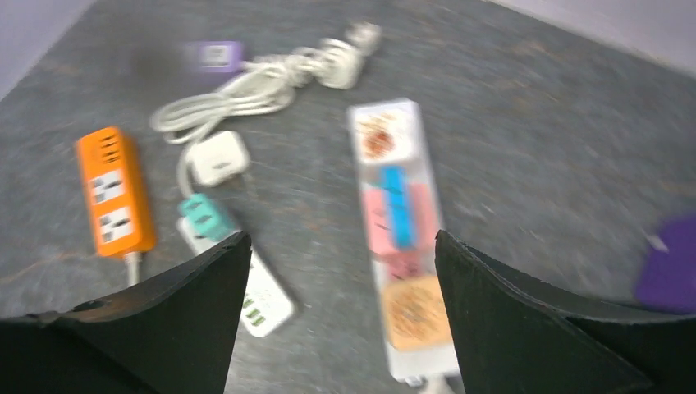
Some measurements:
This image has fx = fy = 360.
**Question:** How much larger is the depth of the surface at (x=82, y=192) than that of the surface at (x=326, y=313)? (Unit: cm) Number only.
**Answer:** 5.8

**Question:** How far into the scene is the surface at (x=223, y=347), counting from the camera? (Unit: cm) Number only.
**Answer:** 11.6

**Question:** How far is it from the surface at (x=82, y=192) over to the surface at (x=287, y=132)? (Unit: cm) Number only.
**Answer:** 26.8

